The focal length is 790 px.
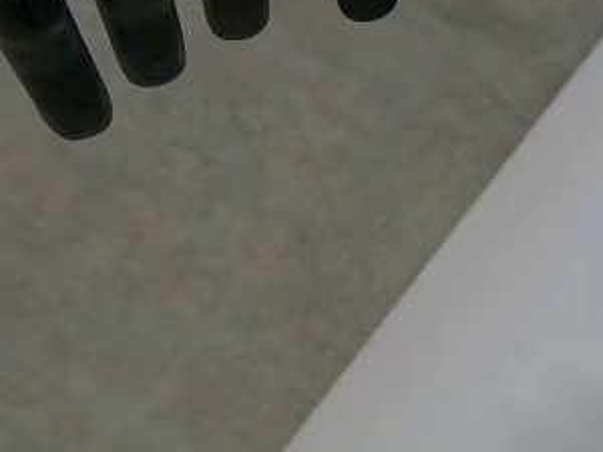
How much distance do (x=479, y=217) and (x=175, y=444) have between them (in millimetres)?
325

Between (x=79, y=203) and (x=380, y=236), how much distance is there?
0.816ft

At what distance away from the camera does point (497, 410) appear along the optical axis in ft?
1.337

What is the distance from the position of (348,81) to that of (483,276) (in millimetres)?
217

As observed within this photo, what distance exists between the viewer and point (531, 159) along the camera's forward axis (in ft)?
2.096

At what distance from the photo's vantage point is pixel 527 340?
1.412 feet

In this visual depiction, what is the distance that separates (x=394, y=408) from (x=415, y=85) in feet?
0.955

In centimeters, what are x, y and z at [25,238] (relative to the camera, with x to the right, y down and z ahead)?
(-21.7, 1.2, 65.4)

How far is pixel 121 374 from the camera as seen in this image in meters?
0.671

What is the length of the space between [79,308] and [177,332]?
0.081m

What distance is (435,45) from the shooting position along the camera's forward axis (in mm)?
684

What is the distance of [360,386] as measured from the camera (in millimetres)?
624

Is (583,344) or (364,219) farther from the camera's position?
(364,219)

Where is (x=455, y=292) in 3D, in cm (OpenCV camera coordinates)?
(11.6, 5.0, 58.5)

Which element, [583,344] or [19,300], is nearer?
[583,344]

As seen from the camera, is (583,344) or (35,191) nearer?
(583,344)

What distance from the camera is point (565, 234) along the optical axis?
482 mm

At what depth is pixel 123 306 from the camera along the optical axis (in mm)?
667

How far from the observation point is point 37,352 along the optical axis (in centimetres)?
66.1

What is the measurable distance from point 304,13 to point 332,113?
8.3 cm

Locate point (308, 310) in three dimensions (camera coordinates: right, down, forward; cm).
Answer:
(0.7, 7.4, 68.7)
